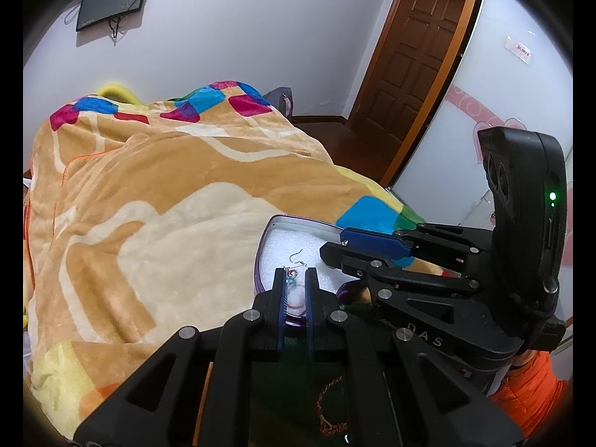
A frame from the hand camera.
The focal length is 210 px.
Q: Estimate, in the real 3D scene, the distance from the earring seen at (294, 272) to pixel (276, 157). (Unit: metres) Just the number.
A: 0.186
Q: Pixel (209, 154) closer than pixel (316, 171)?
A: yes
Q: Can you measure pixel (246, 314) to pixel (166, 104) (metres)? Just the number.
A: 0.733
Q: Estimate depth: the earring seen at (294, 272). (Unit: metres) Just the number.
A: 0.158
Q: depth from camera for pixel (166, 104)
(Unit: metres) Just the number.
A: 0.514
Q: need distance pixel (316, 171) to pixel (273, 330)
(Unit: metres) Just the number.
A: 0.247
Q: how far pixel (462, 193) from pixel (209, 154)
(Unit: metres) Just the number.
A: 1.133
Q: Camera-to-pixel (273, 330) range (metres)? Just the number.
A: 0.073
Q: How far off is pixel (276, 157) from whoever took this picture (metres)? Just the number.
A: 0.289
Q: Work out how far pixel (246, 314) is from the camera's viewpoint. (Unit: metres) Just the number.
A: 0.078
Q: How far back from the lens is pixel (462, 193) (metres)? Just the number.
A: 0.845
